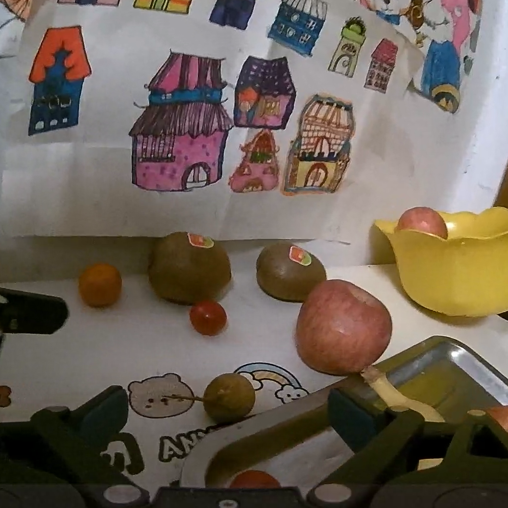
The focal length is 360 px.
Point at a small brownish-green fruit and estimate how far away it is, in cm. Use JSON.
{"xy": [230, 398], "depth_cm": 18.8}
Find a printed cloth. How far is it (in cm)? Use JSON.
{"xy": [138, 353], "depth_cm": 22.7}
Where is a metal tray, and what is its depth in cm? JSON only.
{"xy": [479, 370], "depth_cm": 27.2}
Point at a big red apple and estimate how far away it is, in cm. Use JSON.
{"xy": [344, 332], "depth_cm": 22.1}
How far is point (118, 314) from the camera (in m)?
0.254
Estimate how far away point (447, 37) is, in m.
0.287
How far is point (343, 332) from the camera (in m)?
0.221
